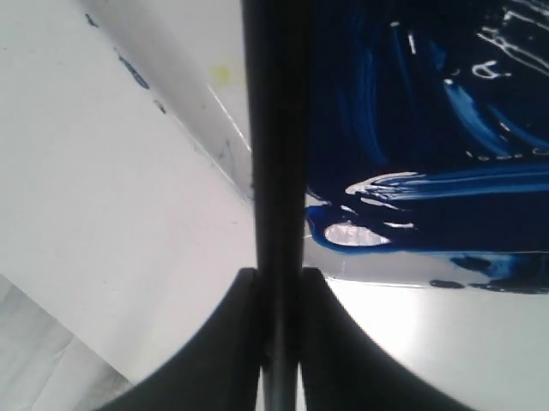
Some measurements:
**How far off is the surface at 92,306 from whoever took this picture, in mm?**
480

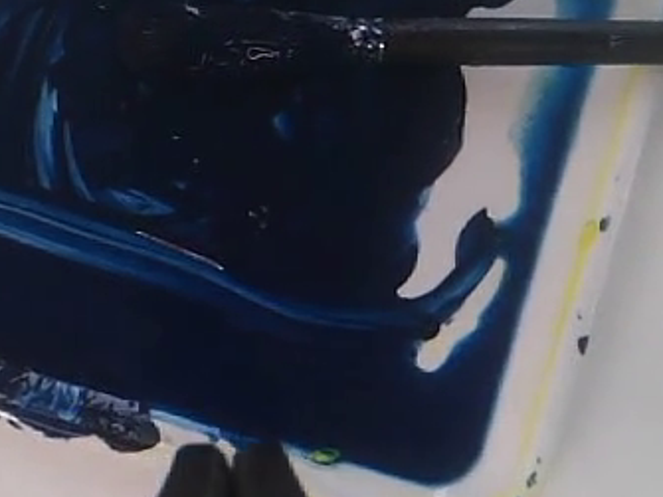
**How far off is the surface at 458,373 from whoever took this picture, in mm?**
289

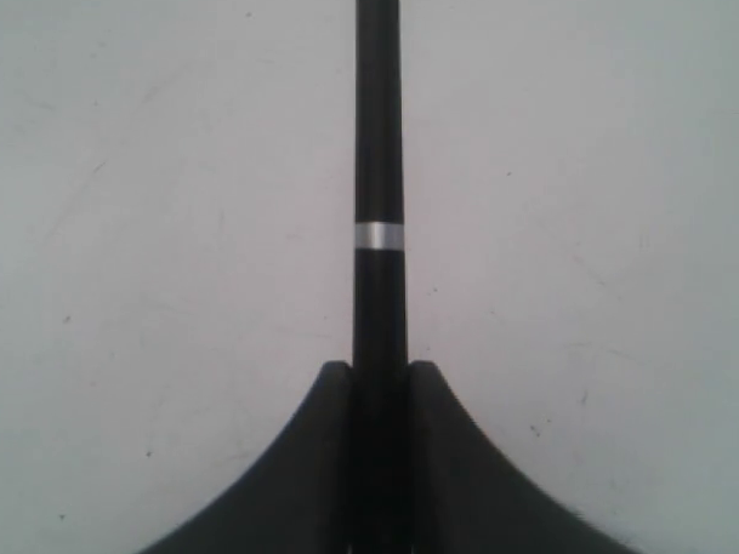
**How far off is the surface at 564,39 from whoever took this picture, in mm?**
223

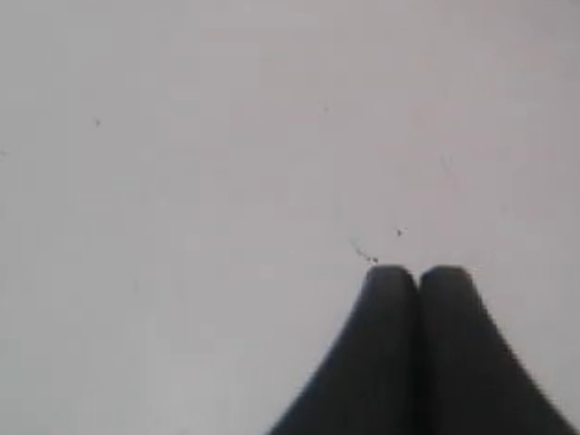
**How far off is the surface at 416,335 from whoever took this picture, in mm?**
98

